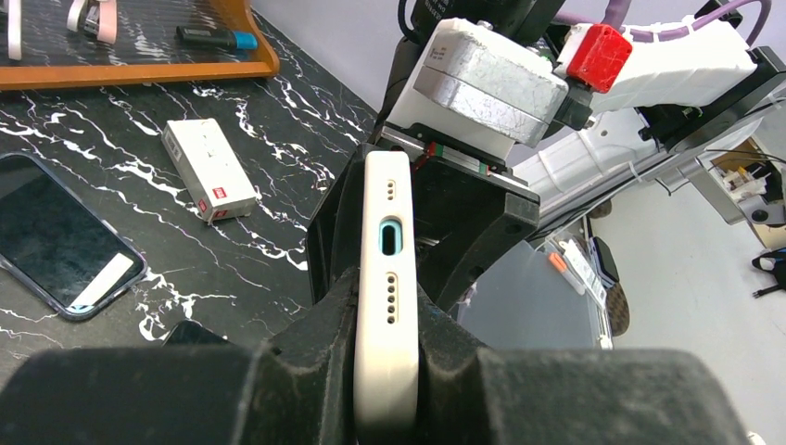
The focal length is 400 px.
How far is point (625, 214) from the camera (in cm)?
284.9
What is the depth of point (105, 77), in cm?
41.5
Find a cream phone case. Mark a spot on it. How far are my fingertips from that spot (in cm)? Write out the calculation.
Where the fingertips would meet: at (379, 274), depth ~ 14.9 cm
Cream phone case: at (386, 342), depth ~ 7.6 cm
Ahead = object depth - fingertip depth = 7.6 - 14.9 = -7.3 cm
Right of the fingertips ~ 0.2 cm
Down from the fingertips ~ 0.4 cm
Distance = sqrt(ahead**2 + right**2 + down**2) = sqrt((-7.3)**2 + 0.2**2 + 0.4**2) = 7.3 cm
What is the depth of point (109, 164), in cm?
39.8
